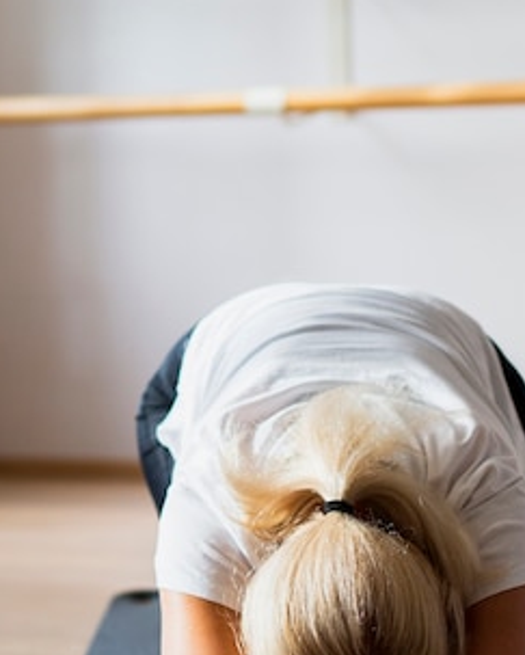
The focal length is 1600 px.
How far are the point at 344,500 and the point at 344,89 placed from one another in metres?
2.06

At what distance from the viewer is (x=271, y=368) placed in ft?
4.76

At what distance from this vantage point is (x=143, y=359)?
3621 millimetres

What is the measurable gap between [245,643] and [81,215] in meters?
2.59

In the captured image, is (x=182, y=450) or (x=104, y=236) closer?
(x=182, y=450)

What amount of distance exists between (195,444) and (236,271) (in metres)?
2.15

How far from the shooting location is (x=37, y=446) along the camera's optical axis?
3743 millimetres

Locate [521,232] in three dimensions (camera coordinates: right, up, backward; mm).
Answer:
(541, 199, -3327)

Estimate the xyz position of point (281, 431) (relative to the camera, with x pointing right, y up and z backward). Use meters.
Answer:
(0.02, -0.09, -1.33)

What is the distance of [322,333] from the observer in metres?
1.52

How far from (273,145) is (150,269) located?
0.39 meters

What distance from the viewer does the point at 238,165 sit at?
355 cm

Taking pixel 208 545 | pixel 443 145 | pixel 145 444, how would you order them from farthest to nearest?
1. pixel 443 145
2. pixel 145 444
3. pixel 208 545

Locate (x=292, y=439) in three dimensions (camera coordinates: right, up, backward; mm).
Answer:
(24, -89, -1268)

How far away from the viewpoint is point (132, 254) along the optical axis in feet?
11.9

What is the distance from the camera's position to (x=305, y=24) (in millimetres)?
3487

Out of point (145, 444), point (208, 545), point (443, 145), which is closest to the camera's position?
point (208, 545)

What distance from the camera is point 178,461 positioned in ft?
4.75

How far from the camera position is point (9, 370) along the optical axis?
377cm

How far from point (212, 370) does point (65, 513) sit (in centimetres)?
160

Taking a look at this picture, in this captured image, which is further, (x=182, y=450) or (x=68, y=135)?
(x=68, y=135)

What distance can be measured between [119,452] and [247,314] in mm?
2063

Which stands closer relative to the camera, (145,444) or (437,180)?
(145,444)
